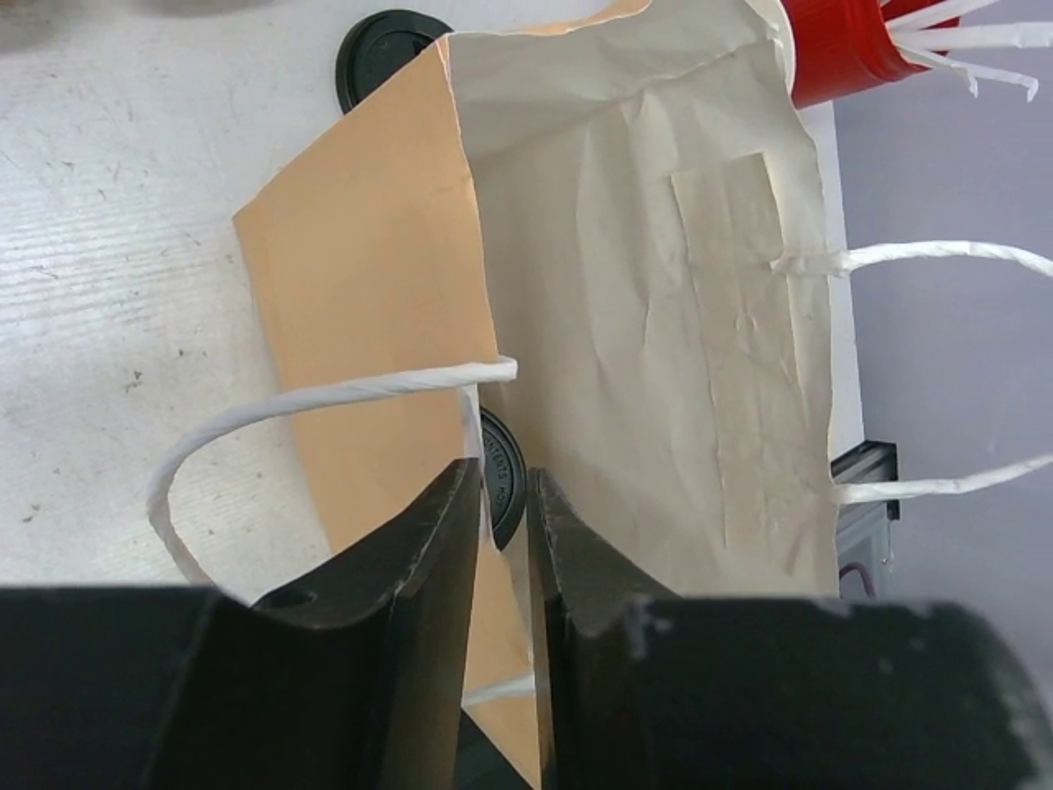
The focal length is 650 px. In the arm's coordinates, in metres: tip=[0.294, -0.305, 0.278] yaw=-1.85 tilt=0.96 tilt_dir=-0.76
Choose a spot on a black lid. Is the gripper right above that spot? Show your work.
Black lid: at (502, 464)
Going straight down, the gripper lands at: (264, 402)
Gap right in the picture ≈ 0.084 m
Gap up in the picture ≈ -0.024 m
Picture right, in the arm's axes = (cos(yaw), sin(yaw)) = (cos(-1.85), sin(-1.85)) = (-0.276, -0.961)
Picture up, in the arm's axes = (-sin(yaw), cos(yaw)) = (0.961, -0.276)
Move = gap right * picture right + gap up * picture up = 0.084 * (-0.276, -0.961) + (-0.024) * (0.961, -0.276) = (-0.046, -0.074) m
New position = tip + move = (0.294, -0.305) + (-0.046, -0.074) = (0.248, -0.379) m
Length of the move = sqrt((-0.046)^2 + (-0.074)^2) = 0.087 m
Lined up (within 0.02 m)? 0.087 >= 0.02, so no
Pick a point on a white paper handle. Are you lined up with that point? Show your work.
White paper handle: at (834, 264)
Going straight down, the gripper lands at: (264, 402)
Gap right in the picture ≈ 0.105 m
Gap up in the picture ≈ 0.056 m
Picture right, in the arm's axes = (cos(yaw), sin(yaw)) = (cos(-1.85), sin(-1.85)) = (-0.276, -0.961)
Picture up, in the arm's axes = (-sin(yaw), cos(yaw)) = (0.961, -0.276)
Move = gap right * picture right + gap up * picture up = 0.105 * (-0.276, -0.961) + 0.056 * (0.961, -0.276) = (0.025, -0.116) m
New position = tip + move = (0.294, -0.305) + (0.025, -0.116) = (0.319, -0.421) m
Length of the move = sqrt(0.025^2 + (-0.116)^2) = 0.119 m
Lined up (within 0.02 m)? 0.119 >= 0.02, so no
